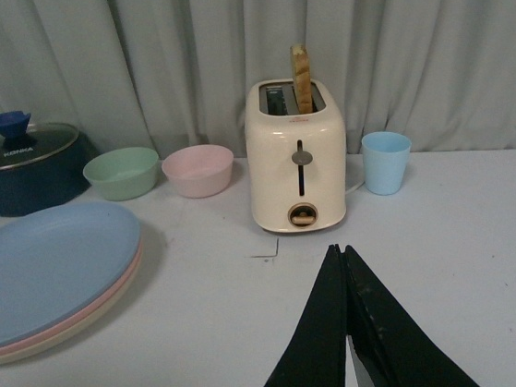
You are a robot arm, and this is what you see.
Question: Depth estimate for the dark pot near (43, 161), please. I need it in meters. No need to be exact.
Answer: Depth: 0.55 meters.

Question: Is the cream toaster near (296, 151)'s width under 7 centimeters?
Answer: no

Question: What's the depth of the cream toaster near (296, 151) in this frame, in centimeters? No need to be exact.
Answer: The depth is 43 centimeters.

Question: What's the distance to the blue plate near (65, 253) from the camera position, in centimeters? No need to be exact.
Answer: Maybe 48 centimeters.

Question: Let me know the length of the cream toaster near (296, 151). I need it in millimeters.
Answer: I'd put the cream toaster near (296, 151) at 184 millimeters.

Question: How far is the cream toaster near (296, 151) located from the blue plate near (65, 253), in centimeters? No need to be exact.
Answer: It's about 34 centimeters.

